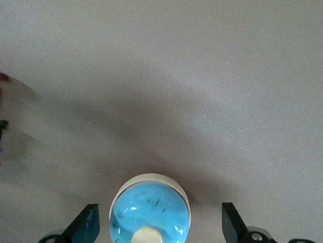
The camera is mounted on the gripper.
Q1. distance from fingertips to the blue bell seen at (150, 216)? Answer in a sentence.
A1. The blue bell seen at (150, 216) lies roughly 28 millimeters from the fingertips.

